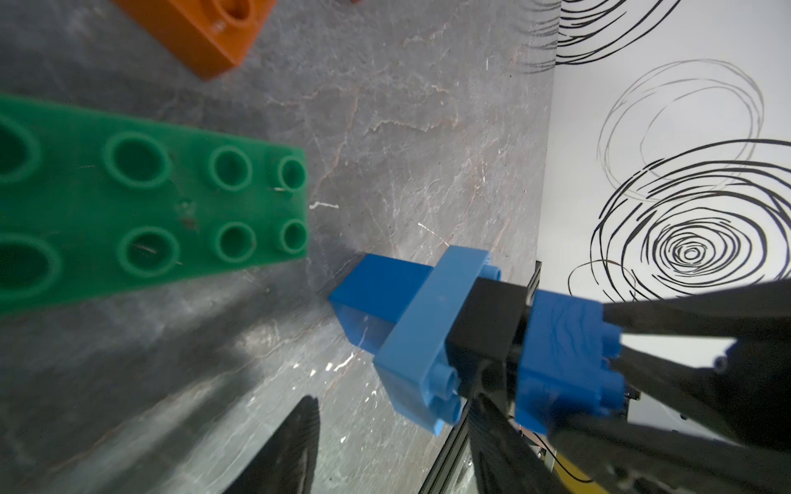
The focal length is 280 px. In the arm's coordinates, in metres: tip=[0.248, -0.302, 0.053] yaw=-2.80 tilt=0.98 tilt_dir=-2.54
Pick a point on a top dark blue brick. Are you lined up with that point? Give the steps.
Top dark blue brick: pixel (564, 359)
Where the gripper would land if it went straight down: (392, 406)
Error right in the image ≈ 0.018 m
Error up in the image ≈ 0.026 m
Image right, in the arm's axes = (cos(yaw), sin(yaw)) = (cos(-2.80), sin(-2.80)) = (-0.942, -0.335)
Image up, in the arm's axes = (-sin(yaw), cos(yaw)) = (0.335, -0.942)
Move = error right × image right + error up × image up = 0.018 × (-0.942, -0.335) + 0.026 × (0.335, -0.942) = (-0.008, -0.031) m
Target = tip + move = (0.248, -0.302) + (-0.008, -0.031) = (0.240, -0.333) m
Length of the move = √((-0.008)² + (-0.031)²) = 0.032 m
Lined up (within 0.02 m)? 0.032 ≥ 0.02, so no
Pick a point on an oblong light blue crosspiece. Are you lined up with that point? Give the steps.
Oblong light blue crosspiece: pixel (428, 343)
Where the gripper would land if it went straight down: (392, 406)
Error right in the image ≈ 0.006 m
Error up in the image ≈ 0.023 m
Image right, in the arm's axes = (cos(yaw), sin(yaw)) = (cos(-2.80), sin(-2.80)) = (-0.942, -0.335)
Image up, in the arm's axes = (-sin(yaw), cos(yaw)) = (0.335, -0.942)
Move = error right × image right + error up × image up = 0.006 × (-0.942, -0.335) + 0.023 × (0.335, -0.942) = (0.002, -0.024) m
Target = tip + move = (0.248, -0.302) + (0.002, -0.024) = (0.250, -0.326) m
Length of the move = √(0.002² + (-0.024)²) = 0.024 m
Lined up (within 0.02 m)? 0.024 ≥ 0.02, so no
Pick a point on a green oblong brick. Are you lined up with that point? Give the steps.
Green oblong brick: pixel (149, 201)
Where the gripper would land if it went straight down: (392, 406)
Error right in the image ≈ -0.048 m
Error up in the image ≈ 0.068 m
Image right, in the arm's axes = (cos(yaw), sin(yaw)) = (cos(-2.80), sin(-2.80)) = (-0.942, -0.335)
Image up, in the arm's axes = (-sin(yaw), cos(yaw)) = (0.335, -0.942)
Move = error right × image right + error up × image up = -0.048 × (-0.942, -0.335) + 0.068 × (0.335, -0.942) = (0.068, -0.048) m
Target = tip + move = (0.248, -0.302) + (0.068, -0.048) = (0.316, -0.350) m
Length of the move = √(0.068² + (-0.048)²) = 0.083 m
Lined up (within 0.02 m)? 0.083 ≥ 0.02, so no
